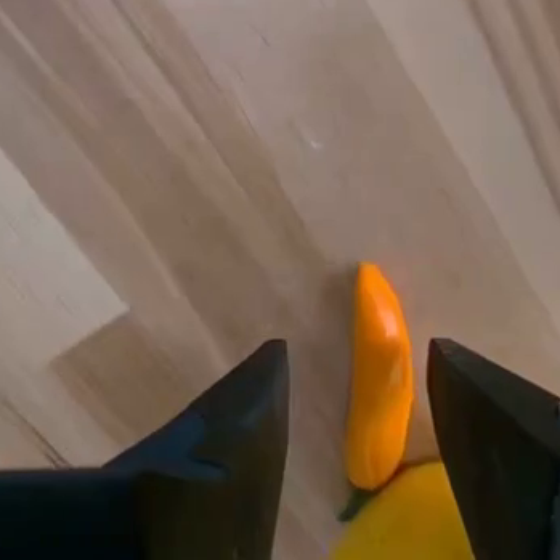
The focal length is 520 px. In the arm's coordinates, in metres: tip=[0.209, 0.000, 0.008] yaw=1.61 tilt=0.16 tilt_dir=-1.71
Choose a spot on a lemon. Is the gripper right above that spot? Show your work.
Lemon: at (414, 514)
Where the gripper would land: (372, 336)
Offset right in the image ~ 0.012 m
Offset up in the image ~ -0.037 m
Image right, in the arm's axes = (cos(yaw), sin(yaw)) = (cos(1.61), sin(1.61)) = (-0.039, 0.999)
Image up, in the arm's axes = (-sin(yaw), cos(yaw)) = (-0.999, -0.039)
Move = offset right * image right + offset up * image up = 0.012 * (-0.039, 0.999) + (-0.037) * (-0.999, -0.039) = (0.036, 0.013) m
Target = tip + move = (0.209, 0.000) + (0.036, 0.013) = (0.245, 0.013) m
Length of the move = sqrt(0.036**2 + 0.013**2) = 0.038 m
Lined up (within 0.02 m)? 0.038 >= 0.02, so no
